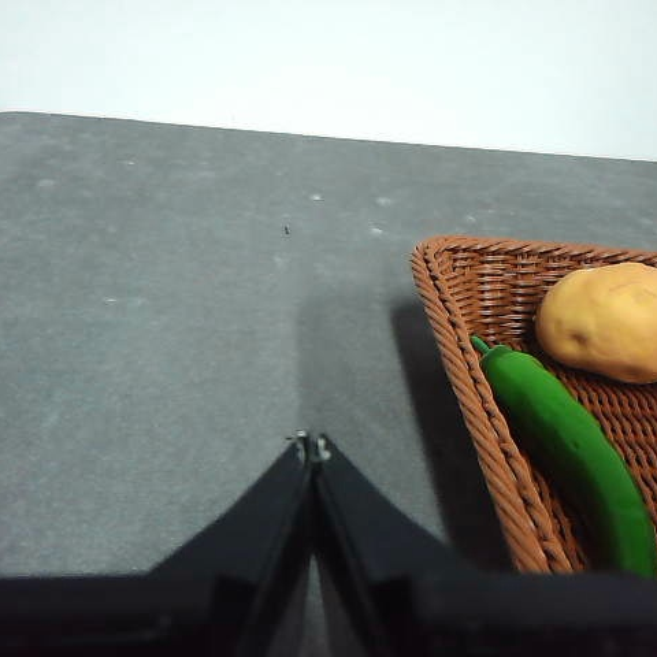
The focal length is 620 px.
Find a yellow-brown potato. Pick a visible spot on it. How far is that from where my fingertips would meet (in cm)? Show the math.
Where the fingertips would meet: pixel (312, 454), depth: about 13.3 cm
Yellow-brown potato: pixel (633, 322), depth: about 31.2 cm
Ahead = object depth - fingertip depth = 31.2 - 13.3 = 17.9 cm
Right of the fingertips: about 16.0 cm
Down from the fingertips: about -3.0 cm
Straight-line distance = sqrt(ahead^2 + right^2 + down^2) = sqrt(17.9^2 + 16.0^2 + (-3.0)^2) = 24.2 cm
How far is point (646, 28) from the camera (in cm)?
70.2
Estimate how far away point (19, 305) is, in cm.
37.3
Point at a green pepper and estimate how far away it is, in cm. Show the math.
Position in the image: (563, 437)
Opposite edges: (541, 470), (602, 433)
Size in the image = sqrt((602 - 541)^2 + (470 - 433)^2) = 71 px
True size: about 3.0 cm
Distance from the camera = focal length * true size / size in the image = 620 * 3.0 / 71 = 26.2 cm
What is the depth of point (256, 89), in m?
0.71
